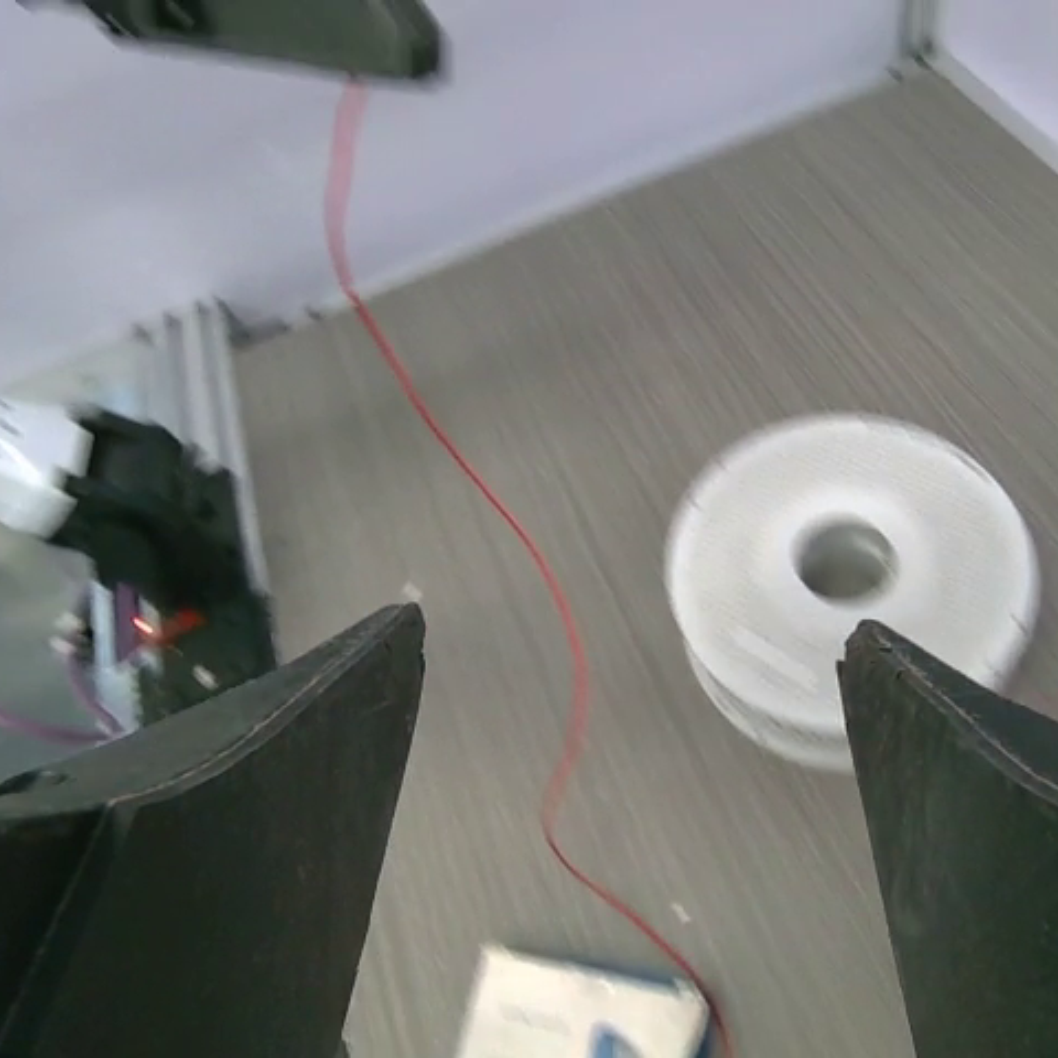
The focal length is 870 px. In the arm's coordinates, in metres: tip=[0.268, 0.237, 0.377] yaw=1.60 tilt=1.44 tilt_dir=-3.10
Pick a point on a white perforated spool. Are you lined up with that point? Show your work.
White perforated spool: pixel (957, 589)
Where the gripper would land if lowered vertically: (736, 931)
Gap right in the image: about 0.131 m
Gap up in the image: about 0.156 m
Image right, in the arm's axes = (cos(yaw), sin(yaw)) = (cos(1.60), sin(1.60)) = (-0.029, 1.000)
Image up, in the arm's axes = (-sin(yaw), cos(yaw)) = (-1.000, -0.029)
Move = gap right * image right + gap up * image up = 0.131 * (-0.029, 1.000) + 0.156 * (-1.000, -0.029) = (-0.160, 0.126) m
Goal = tip + move = (0.268, 0.237) + (-0.160, 0.126) = (0.108, 0.363) m
Length of the move = sqrt((-0.160)^2 + 0.126^2) = 0.204 m
Lined up (within 0.02 m)? 0.204 >= 0.02, so no
